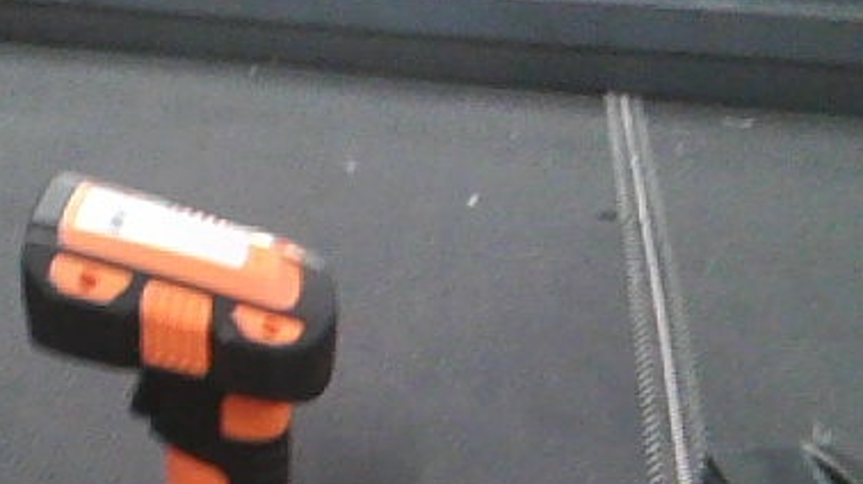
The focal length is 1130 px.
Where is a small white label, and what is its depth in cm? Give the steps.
Pixel: (135, 220)
Endpoints: (79, 205), (249, 248)
Size in pixels = √((249 − 79)² + (248 − 205)²) = 175 px
Actual size ≈ 5.7 cm
Distance = focal length × actual size ÷ size in pixels = 1130 × 5.7 ÷ 175 = 36.8 cm
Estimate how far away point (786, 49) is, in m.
0.881
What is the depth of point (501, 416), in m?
0.561
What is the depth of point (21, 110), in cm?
87.4
